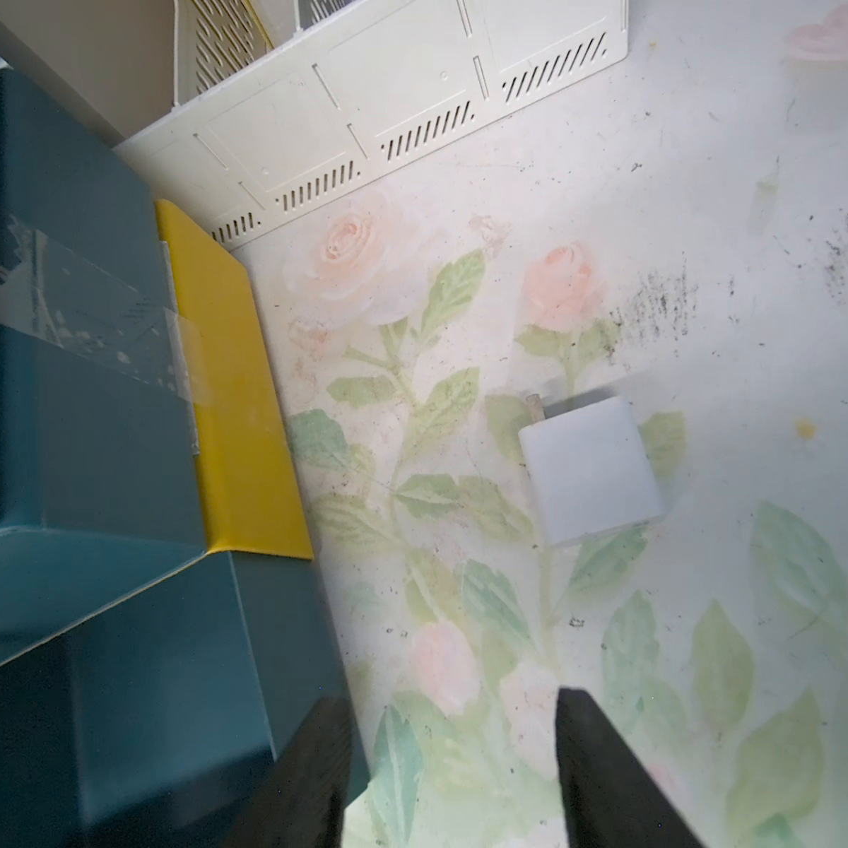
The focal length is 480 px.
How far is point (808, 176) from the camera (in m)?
0.23
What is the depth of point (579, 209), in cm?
26.7
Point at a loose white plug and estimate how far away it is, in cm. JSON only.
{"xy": [592, 469], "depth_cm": 20.2}
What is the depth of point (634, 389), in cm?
23.2
